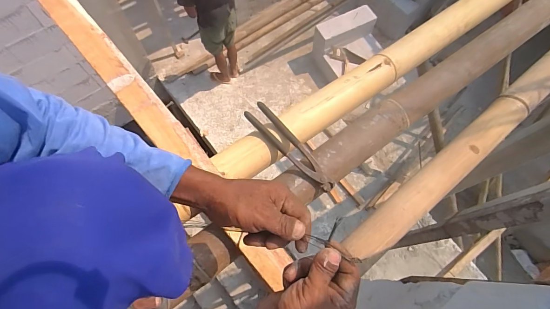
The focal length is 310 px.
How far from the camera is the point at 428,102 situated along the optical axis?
2.292 feet

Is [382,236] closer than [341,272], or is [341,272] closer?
[341,272]

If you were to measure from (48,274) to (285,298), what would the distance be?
0.201 meters

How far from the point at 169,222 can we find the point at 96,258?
0.061 m

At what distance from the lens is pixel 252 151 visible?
62.4 centimetres

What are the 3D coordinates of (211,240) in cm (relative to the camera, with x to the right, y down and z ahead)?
(-11.4, 15.4, 56.5)

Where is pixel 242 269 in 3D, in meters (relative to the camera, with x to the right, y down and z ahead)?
(-0.278, 0.976, 2.667)

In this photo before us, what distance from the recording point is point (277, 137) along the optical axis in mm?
627

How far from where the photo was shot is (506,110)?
716 mm

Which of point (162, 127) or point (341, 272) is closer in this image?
point (341, 272)

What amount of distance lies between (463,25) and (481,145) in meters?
0.334

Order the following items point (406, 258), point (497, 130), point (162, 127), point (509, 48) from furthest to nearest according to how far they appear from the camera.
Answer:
1. point (406, 258)
2. point (509, 48)
3. point (497, 130)
4. point (162, 127)

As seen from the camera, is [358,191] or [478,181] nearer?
[478,181]

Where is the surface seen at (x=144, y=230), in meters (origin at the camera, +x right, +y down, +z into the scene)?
(-0.087, 0.051, 0.210)

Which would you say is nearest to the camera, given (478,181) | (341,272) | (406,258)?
(341,272)

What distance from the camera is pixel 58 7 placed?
0.578 m

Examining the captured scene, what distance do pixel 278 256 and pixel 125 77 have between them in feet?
1.382

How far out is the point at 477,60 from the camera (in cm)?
76.5

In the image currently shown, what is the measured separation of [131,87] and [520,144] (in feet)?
5.705

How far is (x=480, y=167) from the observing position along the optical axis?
5.537ft

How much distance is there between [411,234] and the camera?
1.059 metres

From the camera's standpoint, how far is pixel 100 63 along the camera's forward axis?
1.870 ft

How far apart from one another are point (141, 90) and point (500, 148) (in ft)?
5.654
